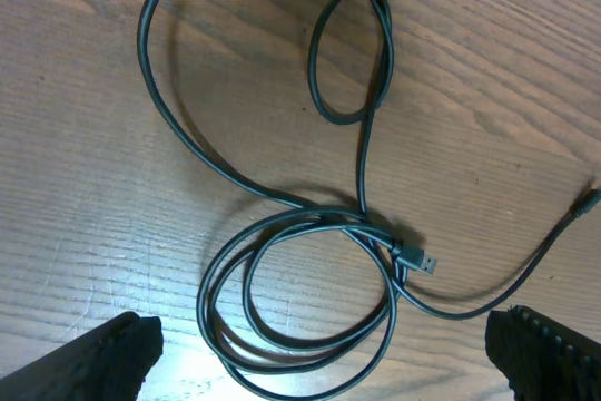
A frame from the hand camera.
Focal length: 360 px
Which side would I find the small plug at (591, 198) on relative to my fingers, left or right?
Right.
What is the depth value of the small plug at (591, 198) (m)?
0.287 m.
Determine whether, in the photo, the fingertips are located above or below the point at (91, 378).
Above.
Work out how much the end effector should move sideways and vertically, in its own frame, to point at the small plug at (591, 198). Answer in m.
Right 0.215 m, down 0.052 m.
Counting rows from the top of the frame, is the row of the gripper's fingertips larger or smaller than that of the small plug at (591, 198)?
Larger.
